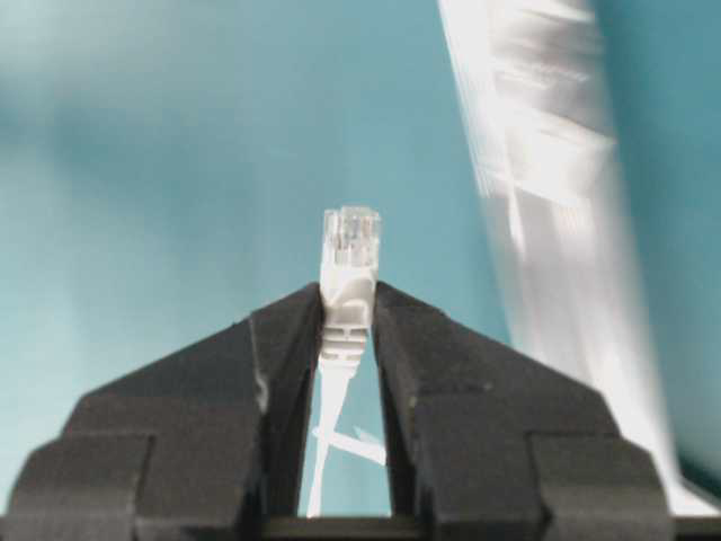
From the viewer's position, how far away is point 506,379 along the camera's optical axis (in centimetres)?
9.0

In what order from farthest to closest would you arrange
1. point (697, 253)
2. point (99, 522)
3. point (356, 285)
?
point (697, 253) > point (356, 285) > point (99, 522)

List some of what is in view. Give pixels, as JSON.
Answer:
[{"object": "cable", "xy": [330, 435]}]

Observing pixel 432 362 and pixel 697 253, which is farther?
pixel 697 253

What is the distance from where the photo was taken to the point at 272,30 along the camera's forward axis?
23.1cm

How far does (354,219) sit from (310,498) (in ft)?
0.392

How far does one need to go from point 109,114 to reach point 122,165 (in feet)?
0.056

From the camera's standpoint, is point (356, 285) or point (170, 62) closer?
point (356, 285)

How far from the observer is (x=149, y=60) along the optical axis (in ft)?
0.781

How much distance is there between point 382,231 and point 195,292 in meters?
0.065

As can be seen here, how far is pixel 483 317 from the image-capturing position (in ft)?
0.735

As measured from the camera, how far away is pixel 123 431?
2.98 inches

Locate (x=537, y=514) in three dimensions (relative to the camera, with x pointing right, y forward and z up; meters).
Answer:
(0.017, 0.067, -0.021)

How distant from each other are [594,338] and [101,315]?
159mm

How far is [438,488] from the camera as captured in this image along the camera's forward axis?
2.73 inches

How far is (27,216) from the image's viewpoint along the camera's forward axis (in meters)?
0.248

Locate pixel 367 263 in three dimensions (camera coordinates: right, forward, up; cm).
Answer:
(0.2, 14.5, 0.4)

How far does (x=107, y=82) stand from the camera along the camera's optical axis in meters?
0.241
